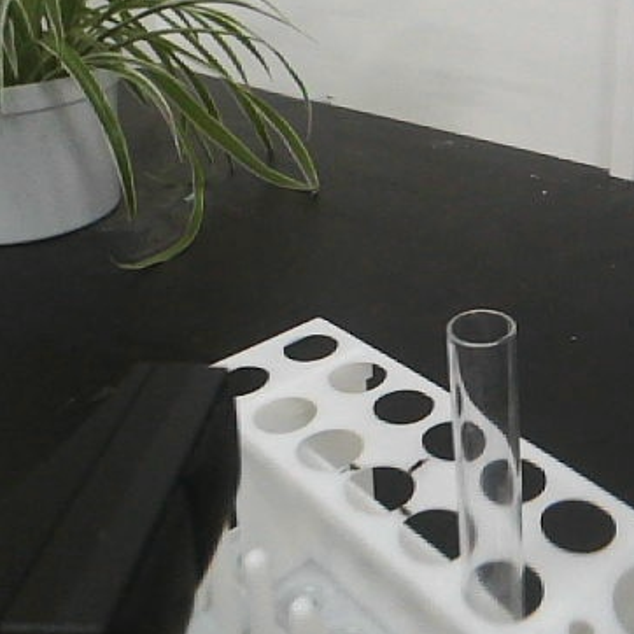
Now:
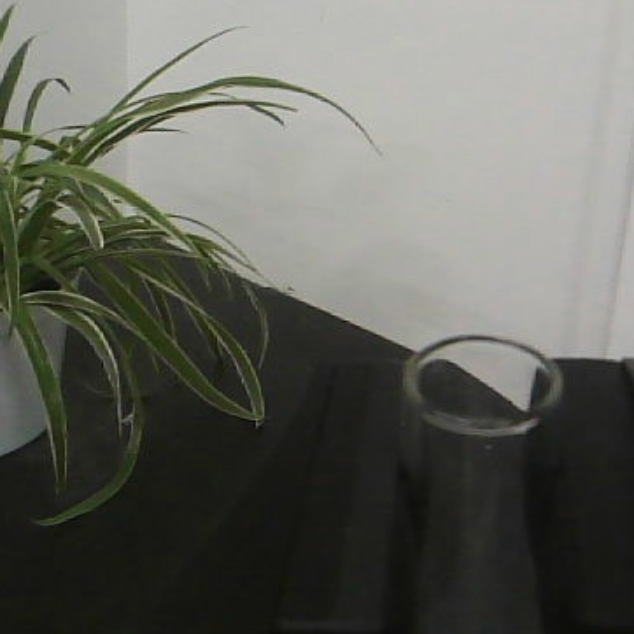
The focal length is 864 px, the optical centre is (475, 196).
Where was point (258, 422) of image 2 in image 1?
[313, 191]
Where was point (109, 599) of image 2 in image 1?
[194, 315]
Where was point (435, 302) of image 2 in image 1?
[470, 77]
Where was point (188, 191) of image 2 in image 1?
hidden
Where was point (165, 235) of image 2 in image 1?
[196, 5]
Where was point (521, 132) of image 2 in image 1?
out of view
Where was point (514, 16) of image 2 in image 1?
out of view
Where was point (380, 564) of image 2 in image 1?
on the gripper
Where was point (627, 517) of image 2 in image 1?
on the gripper
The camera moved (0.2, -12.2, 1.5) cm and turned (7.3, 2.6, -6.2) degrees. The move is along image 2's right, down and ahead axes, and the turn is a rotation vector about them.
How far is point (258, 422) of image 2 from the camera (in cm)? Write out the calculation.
Match in image 1: (313, 191)
Lens distortion: small
Corrected for the turn = (313, 191) rotated by (-7.3, -2.6, 6.2) degrees = (266, 282)
Disparity in y = 282 - 422 = -140 px
Pixels from centre = 282 - 196 = 86 px
Depth = (focal length × move down - pixels from centre × move ahead) / disparity = (864 × (-12.2) - 86 × 1.5) / (-140) = (-10540.8 - 129) / (-140) = -10669.8 / (-140) = 76.2 cm
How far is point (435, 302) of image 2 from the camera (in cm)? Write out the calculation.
Match in image 1: (470, 77)
Lens distortion: small
Corrected for the turn = (470, 77) rotated by (-7.3, -2.6, 6.2) degrees = (438, 186)
Disparity in y = 186 - 302 = -116 px
Pixels from centre = 186 - 196 = -10 px
Depth = (focal length × move down - pixels from centre × move ahead) / disparity = (864 × (-12.2) - (-10) × 1.5) / (-116) = (-10540.8 - (-15)) / (-116) = -10525.8 / (-116) = 90.7 cm
